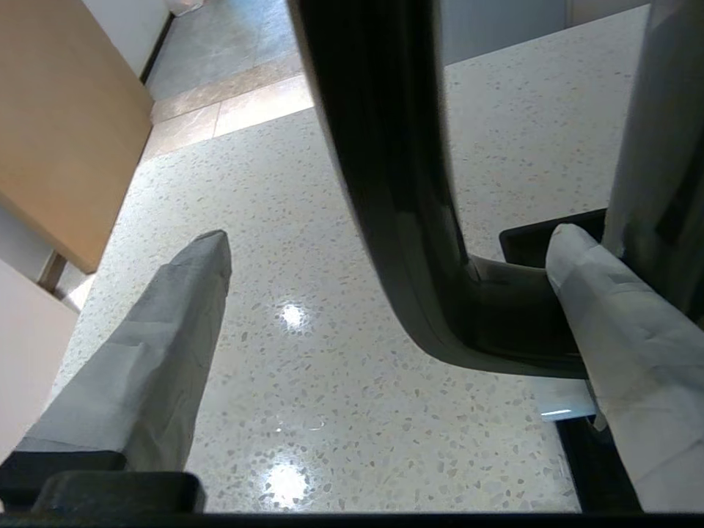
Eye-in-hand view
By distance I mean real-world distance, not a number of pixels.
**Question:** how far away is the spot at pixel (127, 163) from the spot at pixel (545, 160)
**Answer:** 2.40 metres

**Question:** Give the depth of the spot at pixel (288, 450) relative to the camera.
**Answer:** 0.23 metres

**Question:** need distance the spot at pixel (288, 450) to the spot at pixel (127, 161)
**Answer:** 2.43 metres

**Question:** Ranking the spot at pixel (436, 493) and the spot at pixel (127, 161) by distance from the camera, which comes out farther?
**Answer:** the spot at pixel (127, 161)

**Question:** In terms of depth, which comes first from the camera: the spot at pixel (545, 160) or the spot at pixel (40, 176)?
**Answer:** the spot at pixel (545, 160)

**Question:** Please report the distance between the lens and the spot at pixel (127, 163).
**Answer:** 2.31 metres

